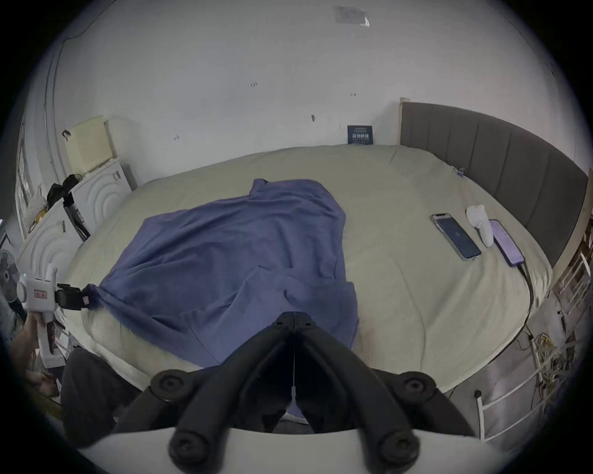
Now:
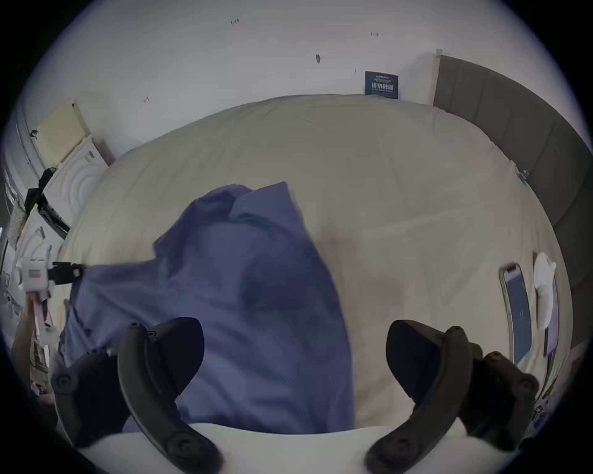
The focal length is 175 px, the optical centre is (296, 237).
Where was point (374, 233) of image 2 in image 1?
[348, 204]
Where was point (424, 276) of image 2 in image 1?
[375, 215]
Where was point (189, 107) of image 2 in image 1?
[214, 151]
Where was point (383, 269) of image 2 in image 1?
[354, 214]
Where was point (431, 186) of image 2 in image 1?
[380, 186]
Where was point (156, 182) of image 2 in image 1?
[210, 193]
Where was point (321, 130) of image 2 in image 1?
[318, 168]
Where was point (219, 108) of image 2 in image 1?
[238, 154]
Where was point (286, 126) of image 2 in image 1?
[296, 166]
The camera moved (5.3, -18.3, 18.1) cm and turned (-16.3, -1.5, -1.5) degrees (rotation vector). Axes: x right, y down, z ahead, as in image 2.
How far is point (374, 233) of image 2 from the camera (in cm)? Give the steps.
Match in image 1: (348, 204)
Lens distortion: small
Without the rotation = (348, 204) rotated by (16.3, 1.5, 1.5) degrees = (360, 149)
Shift in y = 149 - 233 = -84 px
Pixels from centre = 149 - 237 = -88 px
Depth = (focal length * move down - pixels from centre * move ahead) / shift = (175 * (-18.3) - (-88) * 18.1) / (-84) = (-3202.5 - (-1592.8)) / (-84) = -1609.7 / (-84) = 19.2 cm
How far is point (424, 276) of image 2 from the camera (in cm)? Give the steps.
Match in image 1: (375, 215)
Lens distortion: too large to triangulate
Estimated depth: about 14.9 cm
